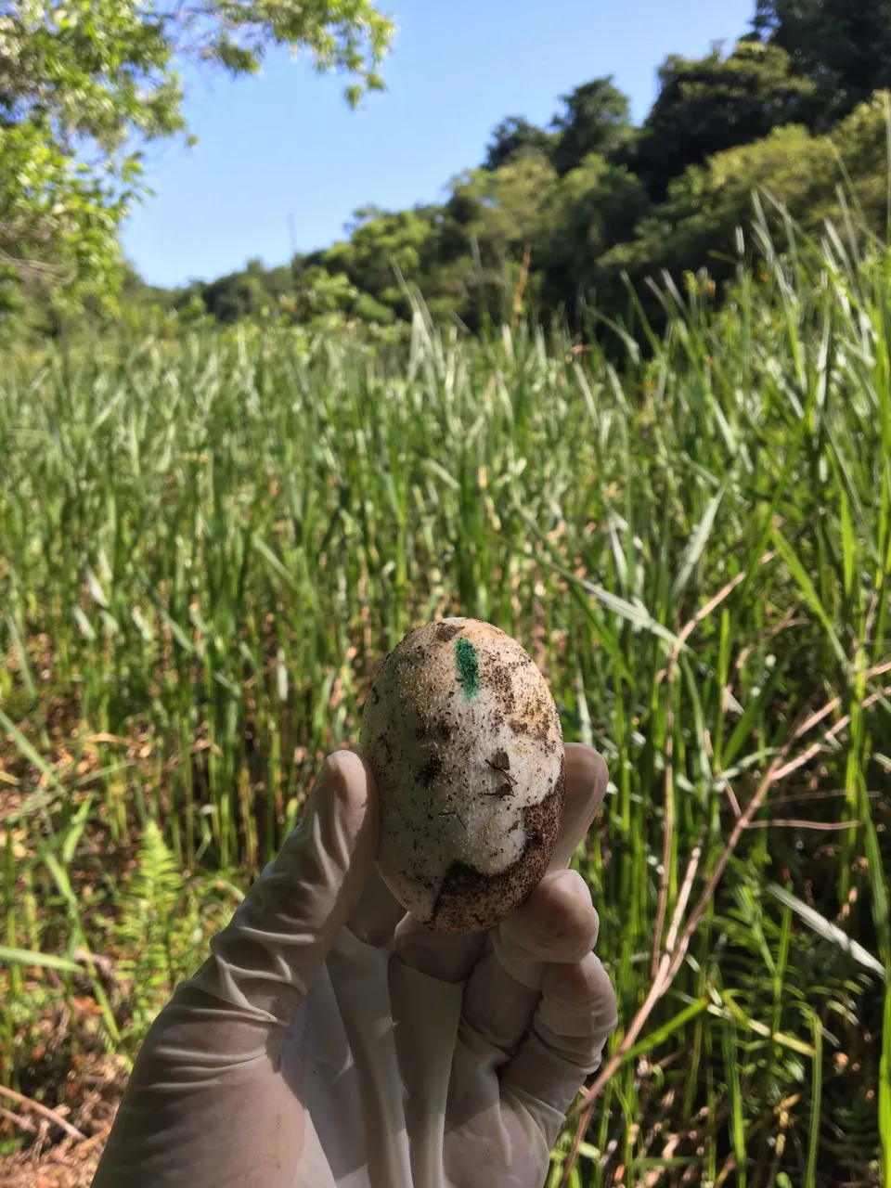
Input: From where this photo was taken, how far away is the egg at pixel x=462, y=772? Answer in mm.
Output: 202
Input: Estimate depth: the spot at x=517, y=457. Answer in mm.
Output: 266
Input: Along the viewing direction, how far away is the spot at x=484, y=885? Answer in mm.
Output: 201
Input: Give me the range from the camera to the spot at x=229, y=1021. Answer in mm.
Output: 197
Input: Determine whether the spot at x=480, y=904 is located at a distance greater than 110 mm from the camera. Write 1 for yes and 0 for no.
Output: 1
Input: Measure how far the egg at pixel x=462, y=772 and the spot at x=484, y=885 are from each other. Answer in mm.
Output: 25
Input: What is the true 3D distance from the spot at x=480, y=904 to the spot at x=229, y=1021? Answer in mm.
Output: 58
